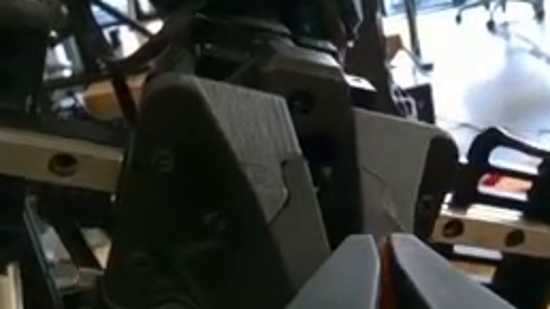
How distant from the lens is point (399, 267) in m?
0.093

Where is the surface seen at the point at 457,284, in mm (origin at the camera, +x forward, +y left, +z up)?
(86, -23, -16)

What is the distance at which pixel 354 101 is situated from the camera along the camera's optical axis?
186mm

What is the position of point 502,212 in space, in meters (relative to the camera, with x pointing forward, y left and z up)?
(0.197, -0.066, -0.017)

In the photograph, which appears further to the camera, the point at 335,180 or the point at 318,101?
the point at 318,101

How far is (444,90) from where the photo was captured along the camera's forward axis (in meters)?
3.791

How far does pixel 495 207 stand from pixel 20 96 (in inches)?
5.15

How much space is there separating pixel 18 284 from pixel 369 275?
0.618 metres

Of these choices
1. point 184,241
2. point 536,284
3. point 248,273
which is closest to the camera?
point 248,273

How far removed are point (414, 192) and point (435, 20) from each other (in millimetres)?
4666

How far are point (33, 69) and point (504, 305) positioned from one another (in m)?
0.123

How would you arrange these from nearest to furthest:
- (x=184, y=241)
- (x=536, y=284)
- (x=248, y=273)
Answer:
1. (x=248, y=273)
2. (x=184, y=241)
3. (x=536, y=284)

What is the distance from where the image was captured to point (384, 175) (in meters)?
0.155

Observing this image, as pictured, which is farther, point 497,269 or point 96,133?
point 497,269

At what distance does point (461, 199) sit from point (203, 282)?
0.084 metres

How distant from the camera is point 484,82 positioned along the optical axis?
12.482 feet

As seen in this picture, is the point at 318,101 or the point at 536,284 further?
the point at 536,284

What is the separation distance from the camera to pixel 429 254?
0.318ft

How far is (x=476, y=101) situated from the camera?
139.51 inches

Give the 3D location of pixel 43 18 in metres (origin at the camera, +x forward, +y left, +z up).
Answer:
(0.157, 0.051, 0.030)

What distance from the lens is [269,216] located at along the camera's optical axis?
5.12 inches

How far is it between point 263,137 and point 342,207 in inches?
0.93

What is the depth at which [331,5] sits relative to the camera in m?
0.276
